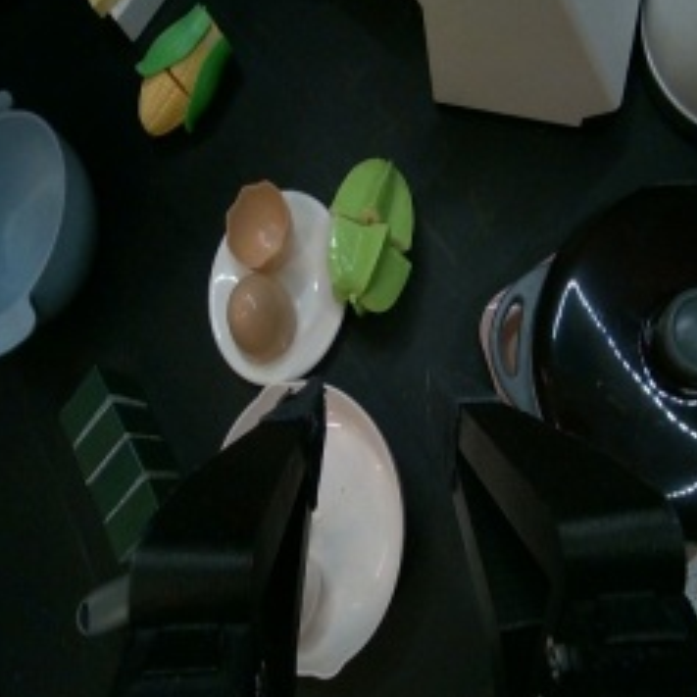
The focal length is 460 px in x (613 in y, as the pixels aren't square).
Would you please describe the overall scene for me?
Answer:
A two-fingered black gripper reaches over a dark surface scattered with kitchenware and what look like toy foods. Near the middle are a small white dish with brown eggshell-like pieces and a green item beside it, with a pale dish below. A blue-grey bowl is on the left, a yellow and green corn cob is at the upper left, and a dark lidded pot is on the right.
Camera distance of the point at (304,324)?
Answer:
287mm
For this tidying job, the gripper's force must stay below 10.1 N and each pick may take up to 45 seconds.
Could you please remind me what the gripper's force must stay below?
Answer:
The gripper's force must stay below 10.1 N.
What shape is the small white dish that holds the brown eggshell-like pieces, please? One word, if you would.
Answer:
Oval
How far is the point at (645,201) from where the picture was taken?
Answer:
186mm
How far would I have to move to get from the point at (639,304) to the point at (304,324) in a straight line?
Answer:
179mm
Check which of the white bowl at (354,527) and the point at (639,304) is farther from the camera.
Answer:
the white bowl
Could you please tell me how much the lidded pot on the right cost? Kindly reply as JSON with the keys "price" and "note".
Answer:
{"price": null, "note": "The price can't be determined from the photo."}
